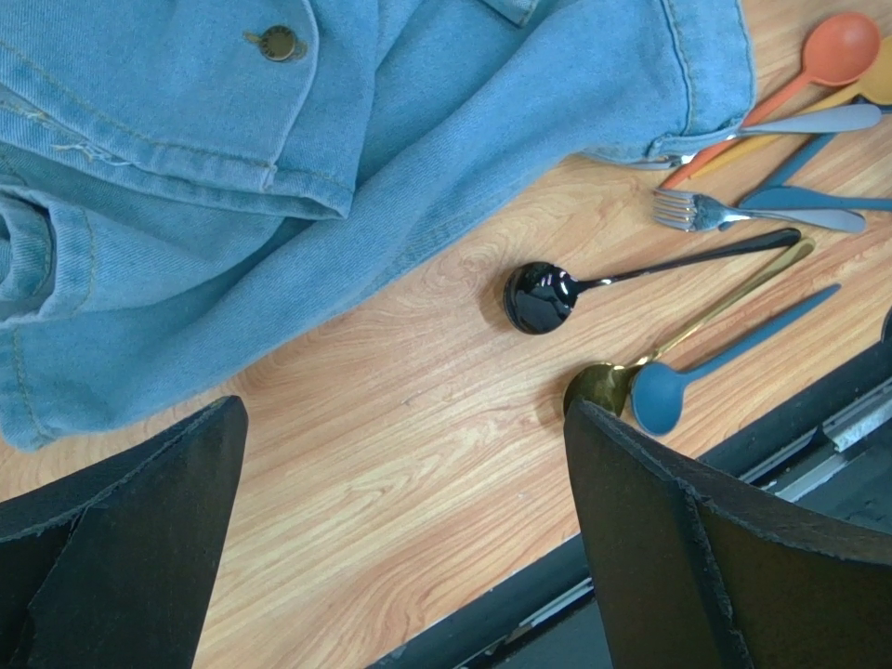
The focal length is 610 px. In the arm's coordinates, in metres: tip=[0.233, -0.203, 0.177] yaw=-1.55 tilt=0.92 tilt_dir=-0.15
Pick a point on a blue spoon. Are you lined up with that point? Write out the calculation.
Blue spoon: at (659, 396)
Where the gripper would land if lowered straight down: (337, 384)
Gap right in the image ≈ 0.183 m
Gap up in the image ≈ -0.006 m
Image right, in the arm's axes = (cos(yaw), sin(yaw)) = (cos(-1.55), sin(-1.55)) = (0.021, -1.000)
Image up, in the arm's axes = (-sin(yaw), cos(yaw)) = (1.000, 0.021)
Move = gap right · image right + gap up · image up = 0.183 · (0.021, -1.000) + (-0.006) · (1.000, 0.021) = (-0.002, -0.183) m
Target = tip + move = (0.233, -0.203) + (-0.002, -0.183) = (0.231, -0.386) m
Length of the move = √((-0.002)² + (-0.183)²) = 0.183 m
Lined up (within 0.02 m)? 0.183 ≥ 0.02, so no
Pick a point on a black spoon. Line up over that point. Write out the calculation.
Black spoon: at (540, 295)
Where the gripper would land if lowered straight down: (337, 384)
Gap right in the image ≈ 0.102 m
Gap up in the image ≈ 0.048 m
Image right, in the arm's axes = (cos(yaw), sin(yaw)) = (cos(-1.55), sin(-1.55)) = (0.021, -1.000)
Image up, in the arm's axes = (-sin(yaw), cos(yaw)) = (1.000, 0.021)
Move = gap right · image right + gap up · image up = 0.102 · (0.021, -1.000) + 0.048 · (1.000, 0.021) = (0.050, -0.101) m
Target = tip + move = (0.233, -0.203) + (0.050, -0.101) = (0.283, -0.304) m
Length of the move = √(0.050² + (-0.101)²) = 0.113 m
Lined up before moving (within 0.02 m)? 0.113 ≥ 0.02, so no
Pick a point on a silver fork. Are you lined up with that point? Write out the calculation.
Silver fork: at (699, 211)
Where the gripper would land if lowered straight down: (337, 384)
Gap right in the image ≈ 0.213 m
Gap up in the image ≈ 0.104 m
Image right, in the arm's axes = (cos(yaw), sin(yaw)) = (cos(-1.55), sin(-1.55)) = (0.021, -1.000)
Image up, in the arm's axes = (-sin(yaw), cos(yaw)) = (1.000, 0.021)
Move = gap right · image right + gap up · image up = 0.213 · (0.021, -1.000) + 0.104 · (1.000, 0.021) = (0.108, -0.211) m
Target = tip + move = (0.233, -0.203) + (0.108, -0.211) = (0.341, -0.414) m
Length of the move = √(0.108² + (-0.211)²) = 0.237 m
Lined up (within 0.02 m)? 0.237 ≥ 0.02, so no
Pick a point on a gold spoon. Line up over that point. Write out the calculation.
Gold spoon: at (600, 384)
Where the gripper would land if lowered straight down: (337, 384)
Gap right in the image ≈ 0.142 m
Gap up in the image ≈ 0.002 m
Image right, in the arm's axes = (cos(yaw), sin(yaw)) = (cos(-1.55), sin(-1.55)) = (0.021, -1.000)
Image up, in the arm's axes = (-sin(yaw), cos(yaw)) = (1.000, 0.021)
Move = gap right · image right + gap up · image up = 0.142 · (0.021, -1.000) + 0.002 · (1.000, 0.021) = (0.005, -0.142) m
Target = tip + move = (0.233, -0.203) + (0.005, -0.142) = (0.238, -0.345) m
Length of the move = √(0.005² + (-0.142)²) = 0.142 m
Lined up before moving (within 0.02 m)? 0.142 ≥ 0.02, so no
